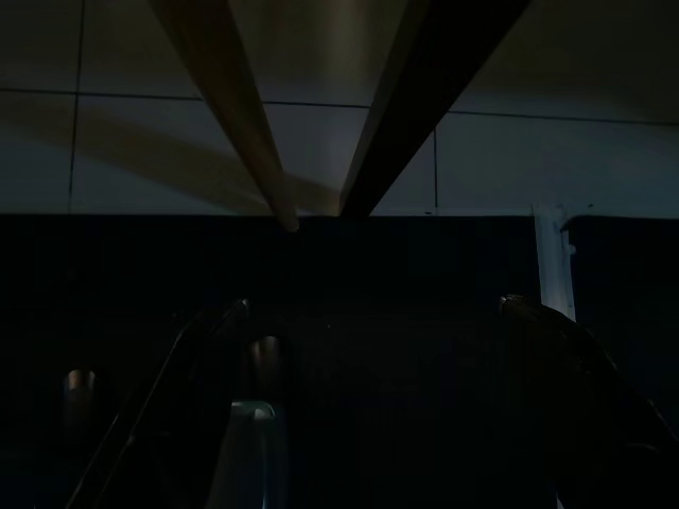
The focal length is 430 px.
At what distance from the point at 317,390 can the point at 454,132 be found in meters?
0.484

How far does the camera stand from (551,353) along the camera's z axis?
3.34 inches

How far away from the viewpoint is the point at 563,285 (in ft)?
2.317

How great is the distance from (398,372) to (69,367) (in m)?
0.486

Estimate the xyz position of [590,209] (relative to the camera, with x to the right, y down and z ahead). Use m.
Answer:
(0.436, -0.068, 0.736)

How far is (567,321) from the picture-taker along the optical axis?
0.291 feet

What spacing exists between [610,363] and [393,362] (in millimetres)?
601

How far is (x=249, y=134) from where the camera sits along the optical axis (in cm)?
37.2

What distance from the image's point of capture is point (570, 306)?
0.702 m

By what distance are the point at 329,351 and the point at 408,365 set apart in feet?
0.413

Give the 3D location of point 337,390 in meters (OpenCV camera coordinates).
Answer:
(-0.004, 0.216, 0.642)

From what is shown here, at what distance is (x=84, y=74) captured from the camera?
0.681m

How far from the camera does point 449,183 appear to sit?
0.712 meters

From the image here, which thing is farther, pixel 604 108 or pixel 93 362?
pixel 604 108

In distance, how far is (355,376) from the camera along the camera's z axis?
0.648 m

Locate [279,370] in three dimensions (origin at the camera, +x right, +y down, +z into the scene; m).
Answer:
(-0.091, 0.183, 0.634)

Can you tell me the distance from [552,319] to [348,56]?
2.361 ft

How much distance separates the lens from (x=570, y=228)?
72.5cm
